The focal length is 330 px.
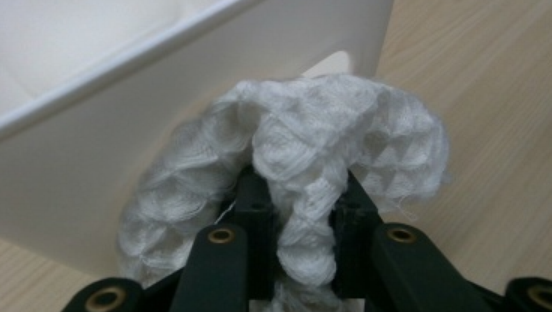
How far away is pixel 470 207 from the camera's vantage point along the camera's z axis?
19.3cm

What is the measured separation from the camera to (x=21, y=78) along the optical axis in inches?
10.04

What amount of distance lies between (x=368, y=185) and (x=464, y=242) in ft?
0.354

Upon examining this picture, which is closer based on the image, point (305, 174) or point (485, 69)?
point (305, 174)

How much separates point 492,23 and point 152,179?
0.311 metres

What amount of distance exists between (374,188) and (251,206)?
52 mm

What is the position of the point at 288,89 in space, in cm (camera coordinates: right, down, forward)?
(0.4, -1.9, 9.2)

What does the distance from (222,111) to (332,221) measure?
42mm

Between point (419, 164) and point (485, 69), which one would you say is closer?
point (419, 164)

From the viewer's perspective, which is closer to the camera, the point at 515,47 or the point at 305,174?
the point at 305,174

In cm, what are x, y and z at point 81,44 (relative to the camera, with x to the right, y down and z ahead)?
(-16.5, -9.5, 27.1)

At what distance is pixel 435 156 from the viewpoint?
0.111m

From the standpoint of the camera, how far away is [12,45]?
247mm

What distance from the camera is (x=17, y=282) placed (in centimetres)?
19.4

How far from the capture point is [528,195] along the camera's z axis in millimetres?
194

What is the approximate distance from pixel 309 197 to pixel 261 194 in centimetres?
1.3

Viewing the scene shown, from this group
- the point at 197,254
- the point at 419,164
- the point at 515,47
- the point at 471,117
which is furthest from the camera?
the point at 515,47

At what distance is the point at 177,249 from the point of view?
0.339 feet

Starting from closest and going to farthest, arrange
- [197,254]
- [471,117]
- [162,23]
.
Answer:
[197,254], [471,117], [162,23]

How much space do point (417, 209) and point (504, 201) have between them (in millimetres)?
50

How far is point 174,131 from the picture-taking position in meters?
0.096

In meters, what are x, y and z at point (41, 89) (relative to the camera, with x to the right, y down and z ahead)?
(-0.196, -0.056, 0.264)

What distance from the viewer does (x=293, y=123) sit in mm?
85
